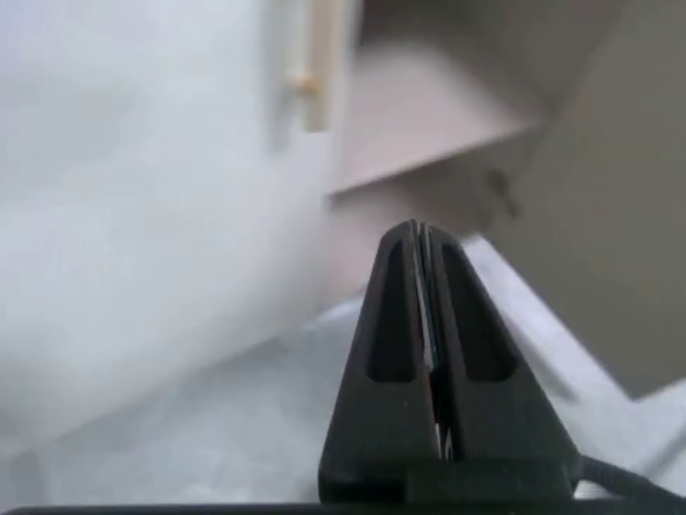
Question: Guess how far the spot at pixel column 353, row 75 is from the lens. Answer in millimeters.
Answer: 653

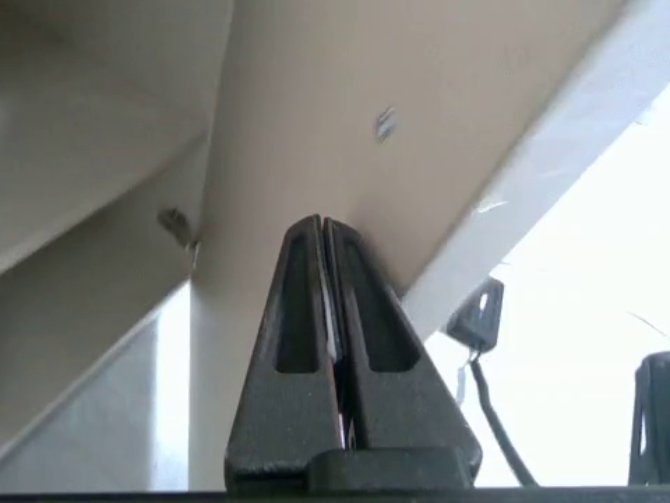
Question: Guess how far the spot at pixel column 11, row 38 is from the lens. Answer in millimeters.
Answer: 508

